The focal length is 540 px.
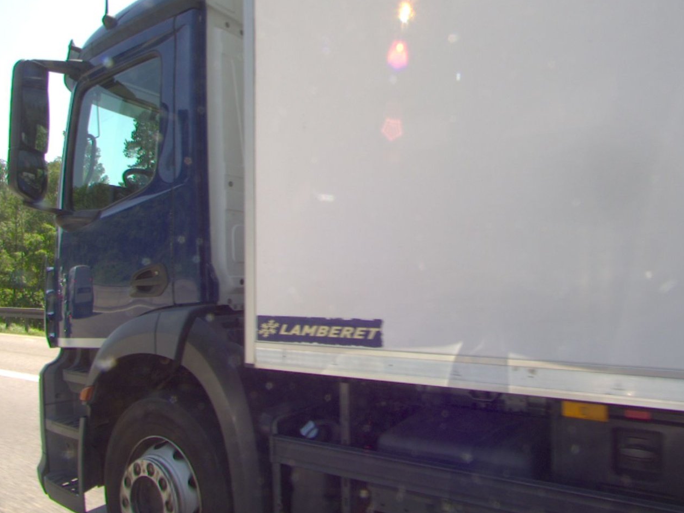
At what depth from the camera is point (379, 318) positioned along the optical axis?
67.9 inches

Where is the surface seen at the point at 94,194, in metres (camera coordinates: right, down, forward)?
(-1.38, -0.33, 3.11)

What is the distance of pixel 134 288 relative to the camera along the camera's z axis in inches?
111

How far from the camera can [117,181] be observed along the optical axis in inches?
121

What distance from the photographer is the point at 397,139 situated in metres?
1.81

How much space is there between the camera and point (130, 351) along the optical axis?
260cm

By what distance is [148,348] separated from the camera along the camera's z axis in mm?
2513

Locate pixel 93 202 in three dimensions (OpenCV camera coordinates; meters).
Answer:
(-1.37, -0.28, 3.07)

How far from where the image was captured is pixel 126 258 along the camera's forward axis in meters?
2.84

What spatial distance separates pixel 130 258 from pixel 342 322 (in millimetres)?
1474

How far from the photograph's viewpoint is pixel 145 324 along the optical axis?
9.05ft

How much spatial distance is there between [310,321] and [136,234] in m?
1.24

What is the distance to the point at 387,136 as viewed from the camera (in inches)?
67.5

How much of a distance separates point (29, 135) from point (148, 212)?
26.7 inches

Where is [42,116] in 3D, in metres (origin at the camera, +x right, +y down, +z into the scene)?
(-1.49, -0.67, 2.81)
